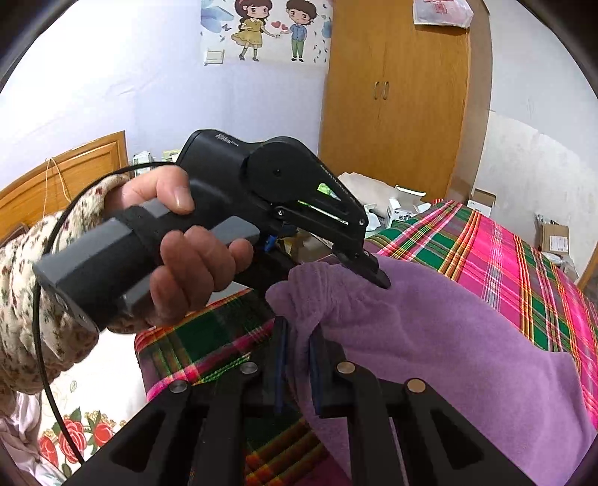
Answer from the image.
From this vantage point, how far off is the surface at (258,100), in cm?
I'd say 94.1 centimeters.
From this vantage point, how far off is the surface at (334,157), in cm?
I'd say 121.5 centimeters.
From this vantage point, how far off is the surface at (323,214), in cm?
I'd say 15.5 centimeters.
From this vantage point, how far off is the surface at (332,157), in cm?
I'd say 123.1 centimeters.
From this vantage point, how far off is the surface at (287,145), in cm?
I'd say 12.0 centimeters.
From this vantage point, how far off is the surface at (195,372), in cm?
I'd say 14.1 centimeters.
